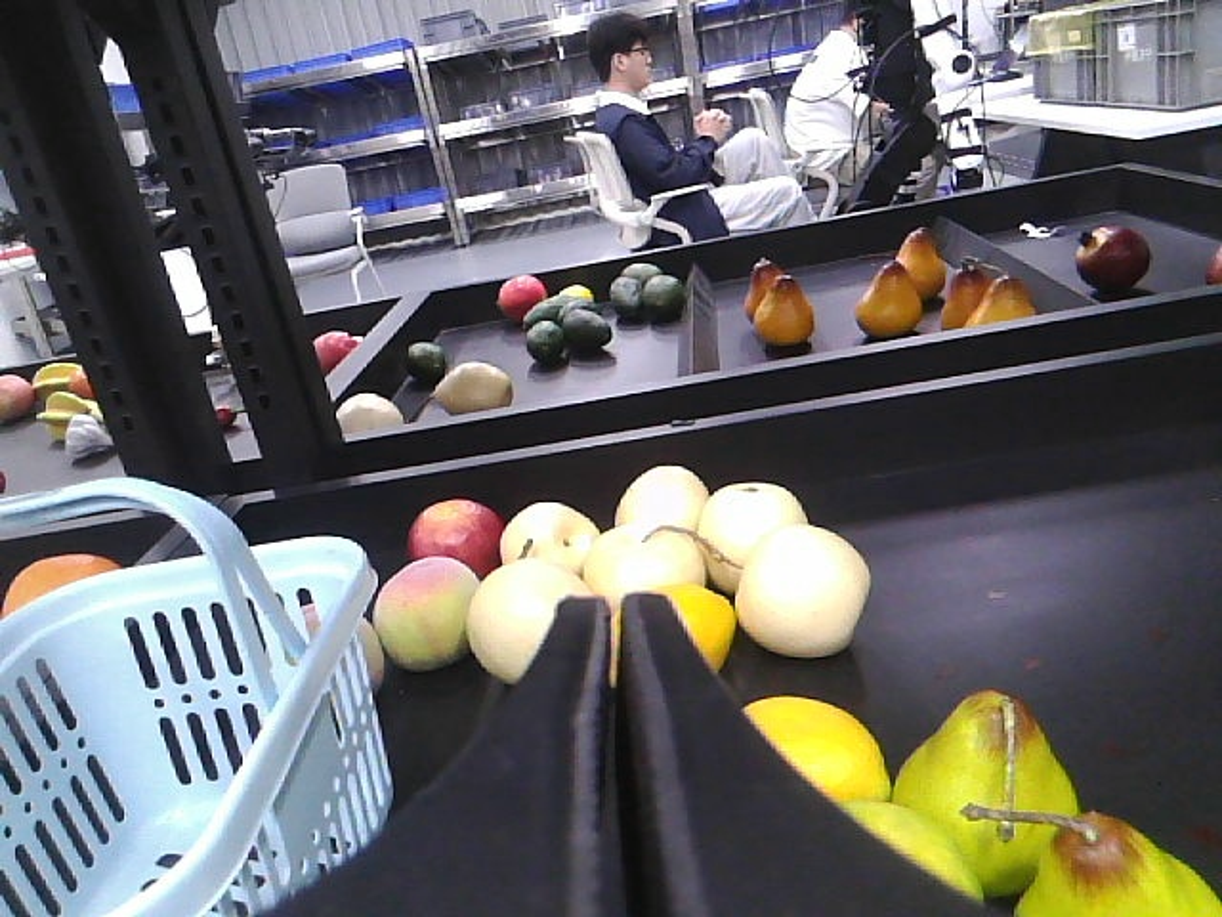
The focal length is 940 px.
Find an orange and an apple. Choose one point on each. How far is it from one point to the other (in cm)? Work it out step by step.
Orange: at (52, 572), depth ≈ 73.9 cm
Apple: at (1114, 253), depth ≈ 109.7 cm
Difference across the image ≈ 106.2 cm
Depth difference = 109.7 - 73.9 = 35.8 cm
Straight-line distance = √(difference across the image² + depth difference²) = √(106.2² + 35.8²) = 112.1 cm
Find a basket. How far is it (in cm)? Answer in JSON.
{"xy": [193, 755], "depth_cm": 55.5}
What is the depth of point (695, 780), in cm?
7.6
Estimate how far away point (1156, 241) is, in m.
1.31
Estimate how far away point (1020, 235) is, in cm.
146.9
